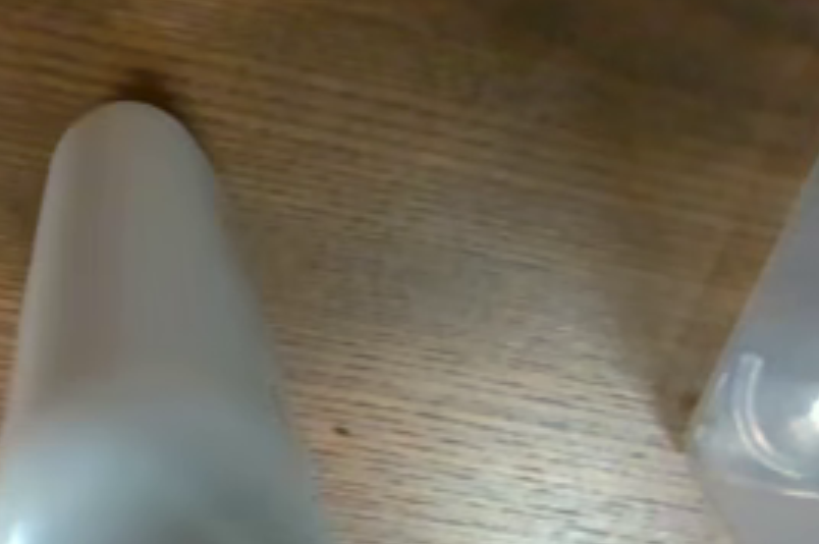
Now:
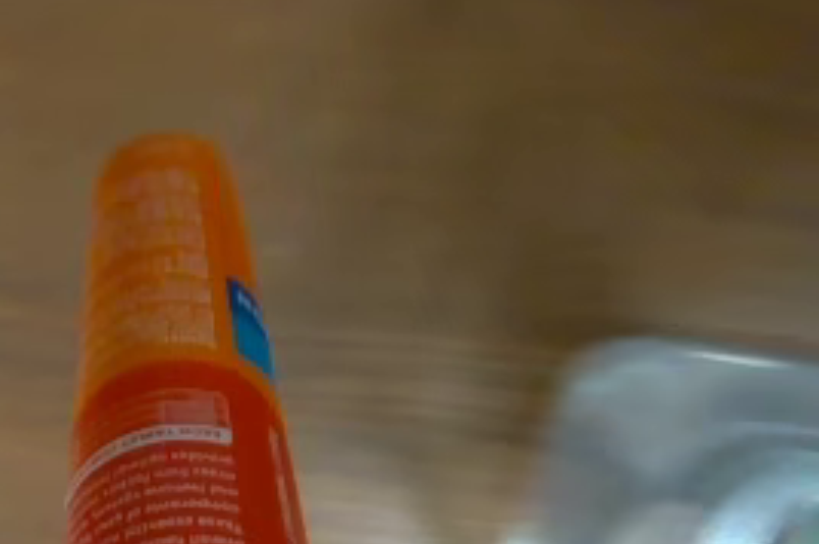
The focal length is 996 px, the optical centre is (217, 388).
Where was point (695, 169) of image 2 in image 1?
out of view
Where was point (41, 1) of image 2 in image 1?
out of view
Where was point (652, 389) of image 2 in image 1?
out of view
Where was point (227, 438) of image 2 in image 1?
moved
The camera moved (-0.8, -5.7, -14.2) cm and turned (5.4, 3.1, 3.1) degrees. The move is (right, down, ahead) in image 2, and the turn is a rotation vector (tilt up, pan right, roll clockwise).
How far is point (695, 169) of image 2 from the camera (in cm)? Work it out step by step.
Same point in image 1: out of view, so can't triangulate
Estimated depth ≈ 27.3 cm
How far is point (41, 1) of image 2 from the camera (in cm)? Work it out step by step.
Same point in image 1: out of view, so can't triangulate
Estimated depth ≈ 24.3 cm
